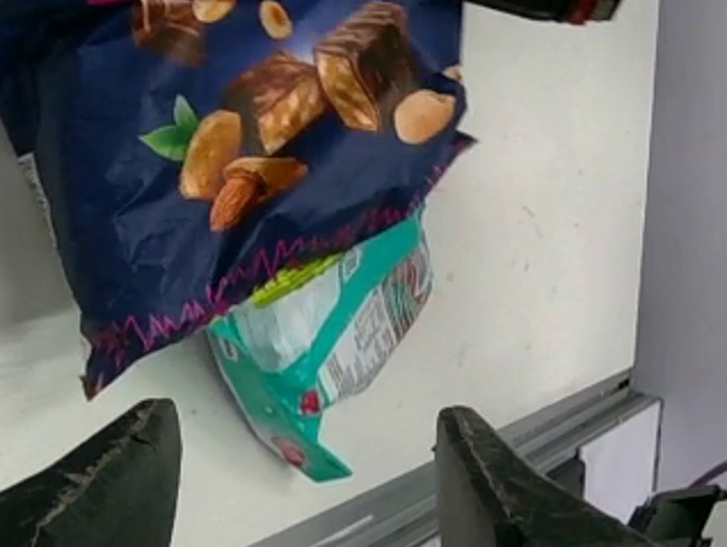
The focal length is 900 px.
far object pixel (403, 330) vs pixel (72, 520) = Pixel (403, 330).
chip bag pixel = (216, 17)
